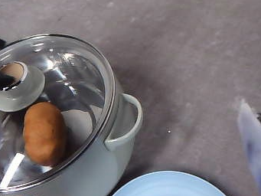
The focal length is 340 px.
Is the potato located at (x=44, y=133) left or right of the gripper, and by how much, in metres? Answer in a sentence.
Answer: Laterally, the potato located at (x=44, y=133) lies away from the gripper tips by 0.105 m to the left.
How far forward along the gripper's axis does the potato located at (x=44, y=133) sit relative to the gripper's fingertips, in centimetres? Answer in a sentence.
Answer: Only counting the approach direction, the potato located at (x=44, y=133) is forward of the fingertip plane by 27.9 cm.
